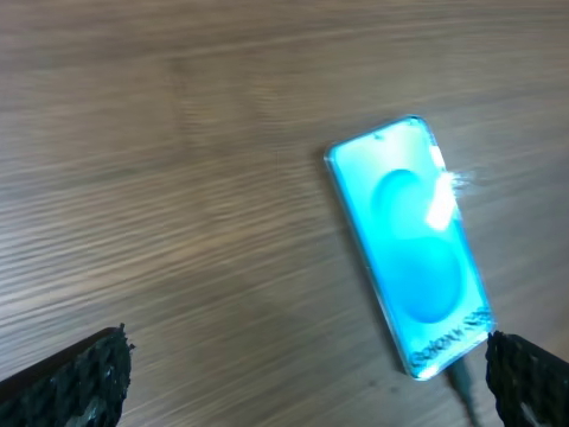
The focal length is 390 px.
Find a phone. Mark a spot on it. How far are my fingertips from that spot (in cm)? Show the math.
Where the fingertips would meet: at (312, 350), depth ≈ 9.5 cm
Phone: at (392, 178), depth ≈ 22.2 cm
Ahead = object depth - fingertip depth = 22.2 - 9.5 = 12.7 cm
Right of the fingertips ≈ 4.5 cm
Down from the fingertips ≈ -5.5 cm
Straight-line distance = √(ahead² + right² + down²) = √(12.7² + 4.5² + (-5.5)²) = 14.6 cm
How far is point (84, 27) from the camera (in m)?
0.17
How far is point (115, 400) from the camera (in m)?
0.09
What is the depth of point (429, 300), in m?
0.23
